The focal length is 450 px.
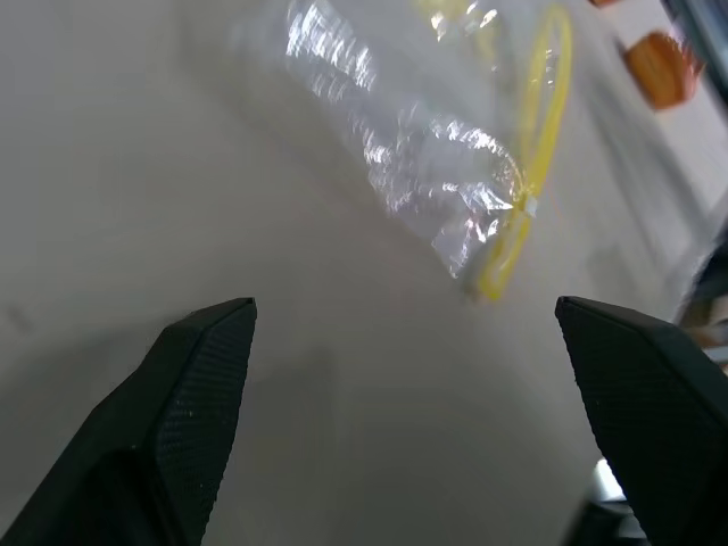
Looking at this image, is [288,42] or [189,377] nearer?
[189,377]

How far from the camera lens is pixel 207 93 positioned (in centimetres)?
13.0

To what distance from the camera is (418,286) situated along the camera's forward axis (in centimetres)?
15.9

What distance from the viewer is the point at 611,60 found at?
0.399 metres

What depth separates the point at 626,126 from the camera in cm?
36.4

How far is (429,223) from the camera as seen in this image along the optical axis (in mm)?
170

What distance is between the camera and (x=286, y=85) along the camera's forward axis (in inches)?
5.78

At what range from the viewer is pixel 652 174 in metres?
0.367

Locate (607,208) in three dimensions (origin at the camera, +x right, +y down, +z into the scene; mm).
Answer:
(157, -46, 288)

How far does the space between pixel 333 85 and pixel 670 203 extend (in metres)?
0.344

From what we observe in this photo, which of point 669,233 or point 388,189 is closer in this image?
point 388,189

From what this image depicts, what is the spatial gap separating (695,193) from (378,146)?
16.30 inches

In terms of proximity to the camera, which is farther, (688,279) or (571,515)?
(688,279)

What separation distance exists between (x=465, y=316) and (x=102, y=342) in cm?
11.8

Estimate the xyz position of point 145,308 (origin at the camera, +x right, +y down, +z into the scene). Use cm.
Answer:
(-5.0, 0.7, 10.3)

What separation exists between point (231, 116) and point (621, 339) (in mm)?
116

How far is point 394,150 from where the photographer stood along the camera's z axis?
169 millimetres
